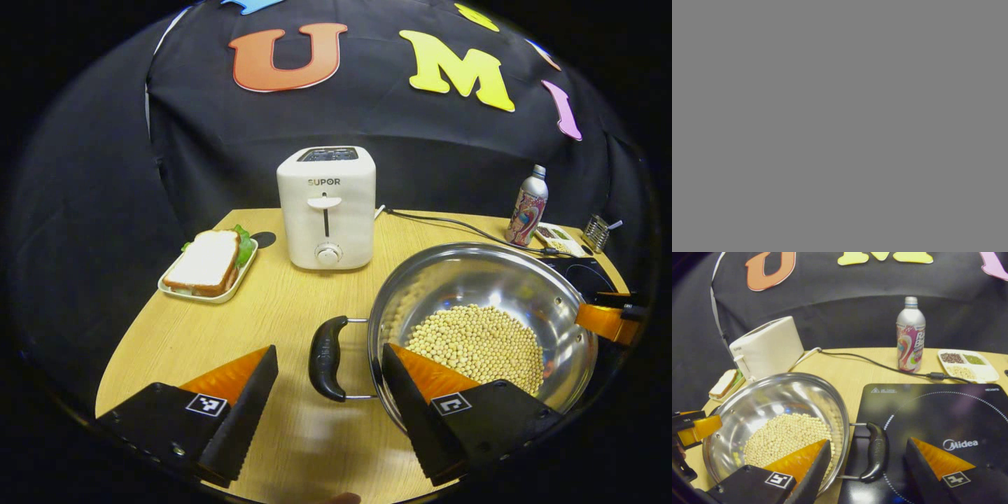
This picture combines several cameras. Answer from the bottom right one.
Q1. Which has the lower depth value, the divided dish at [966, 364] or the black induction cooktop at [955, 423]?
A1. the black induction cooktop

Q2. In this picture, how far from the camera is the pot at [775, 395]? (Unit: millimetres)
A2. That's 281 mm.

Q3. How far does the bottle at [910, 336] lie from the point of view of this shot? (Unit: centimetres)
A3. Estimated at 28.6 cm.

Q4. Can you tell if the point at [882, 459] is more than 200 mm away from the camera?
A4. no

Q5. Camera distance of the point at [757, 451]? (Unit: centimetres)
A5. It's 20.6 cm away.

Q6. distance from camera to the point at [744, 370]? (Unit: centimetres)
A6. Roughly 36.0 cm.

